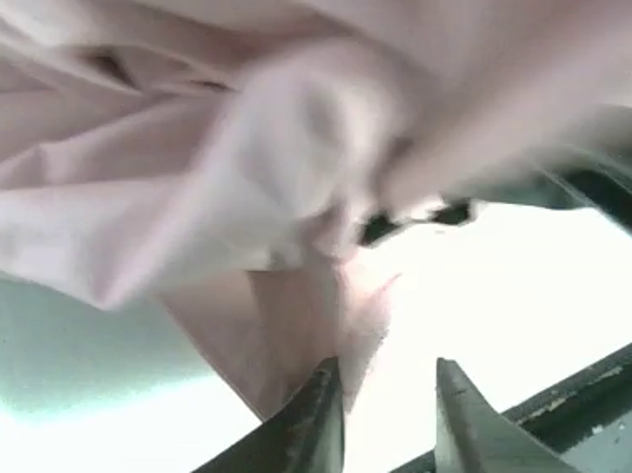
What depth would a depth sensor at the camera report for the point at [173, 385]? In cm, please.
Roughly 13.5 centimeters.
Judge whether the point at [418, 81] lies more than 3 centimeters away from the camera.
yes
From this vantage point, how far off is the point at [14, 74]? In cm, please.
Maybe 9.6 centimeters.
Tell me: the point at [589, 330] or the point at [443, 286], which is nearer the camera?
Looks like the point at [443, 286].
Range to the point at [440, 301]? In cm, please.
Maybe 17.2 centimeters.
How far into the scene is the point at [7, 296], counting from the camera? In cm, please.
Looks like 11.1 centimeters.
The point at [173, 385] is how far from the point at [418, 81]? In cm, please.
approx 8.3 centimeters
